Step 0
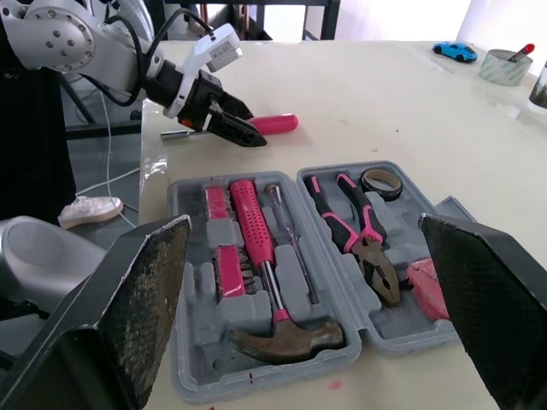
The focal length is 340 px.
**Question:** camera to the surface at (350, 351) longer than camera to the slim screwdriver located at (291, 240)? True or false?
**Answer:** False.

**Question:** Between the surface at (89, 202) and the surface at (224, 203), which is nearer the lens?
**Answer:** The surface at (224, 203).

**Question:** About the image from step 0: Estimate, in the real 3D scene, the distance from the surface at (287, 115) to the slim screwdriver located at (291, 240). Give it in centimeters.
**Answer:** Roughly 20.8 cm.

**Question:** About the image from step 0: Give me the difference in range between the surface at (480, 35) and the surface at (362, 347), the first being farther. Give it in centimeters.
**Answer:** Roughly 55.3 cm.

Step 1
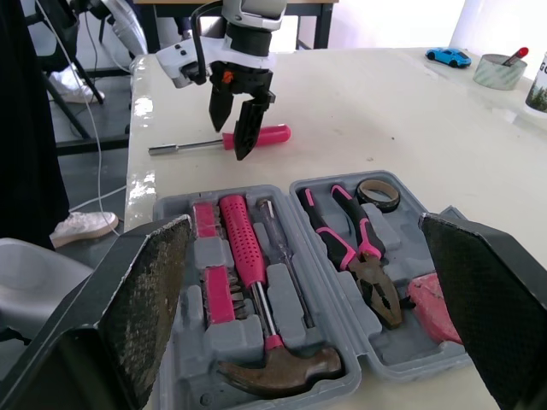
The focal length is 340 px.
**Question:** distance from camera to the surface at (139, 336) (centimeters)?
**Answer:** Roughly 6.5 cm.

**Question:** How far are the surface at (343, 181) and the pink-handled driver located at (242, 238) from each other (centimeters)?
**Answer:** Roughly 12.6 cm.

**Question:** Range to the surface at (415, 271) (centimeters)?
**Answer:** Roughly 26.4 cm.

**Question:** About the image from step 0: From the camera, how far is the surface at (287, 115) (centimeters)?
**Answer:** Roughly 43.4 cm.

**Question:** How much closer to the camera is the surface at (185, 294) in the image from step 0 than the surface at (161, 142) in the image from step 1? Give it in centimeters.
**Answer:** 18.1 cm.

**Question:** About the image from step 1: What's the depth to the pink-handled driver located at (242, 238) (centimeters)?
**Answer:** Roughly 27.6 cm.

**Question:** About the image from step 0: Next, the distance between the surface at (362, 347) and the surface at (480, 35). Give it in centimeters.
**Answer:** Roughly 86.1 cm.

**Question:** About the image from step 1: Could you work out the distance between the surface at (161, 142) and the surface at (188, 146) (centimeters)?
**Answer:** Roughly 4.1 cm.

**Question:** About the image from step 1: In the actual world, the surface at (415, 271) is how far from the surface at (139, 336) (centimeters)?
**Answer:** Roughly 24.3 cm.

